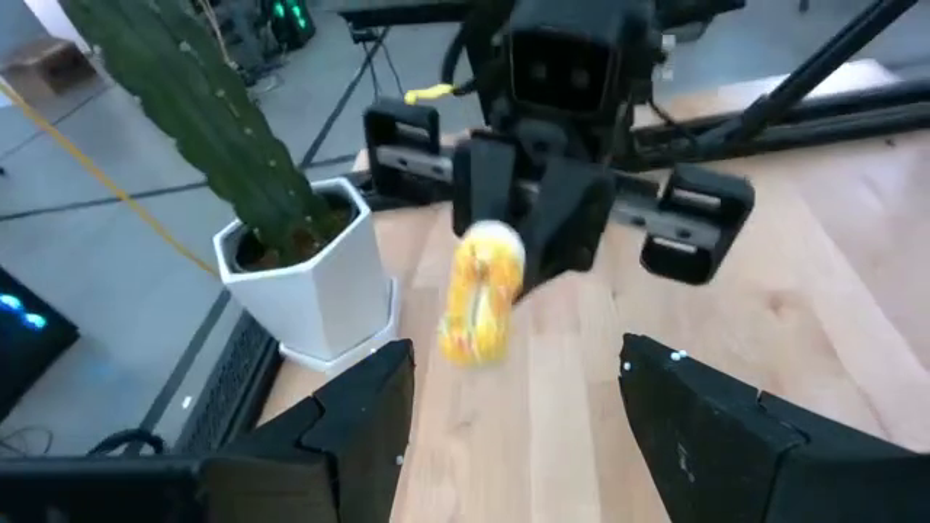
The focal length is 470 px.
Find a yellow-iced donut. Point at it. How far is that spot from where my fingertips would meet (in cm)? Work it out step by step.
Where the fingertips would meet: at (512, 348), depth ≈ 11.0 cm
Yellow-iced donut: at (483, 295), depth ≈ 16.2 cm
Forward = object depth − fingertip depth = 16.2 − 11.0 = 5.2 cm
Right of the fingertips ≈ -0.5 cm
Down from the fingertips ≈ -0.9 cm
Total distance = √(forward² + right² + down²) = √(5.2² + (-0.5)² + (-0.9)²) = 5.3 cm
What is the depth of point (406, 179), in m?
0.268
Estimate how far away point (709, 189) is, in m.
0.202
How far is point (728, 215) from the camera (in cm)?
20.5
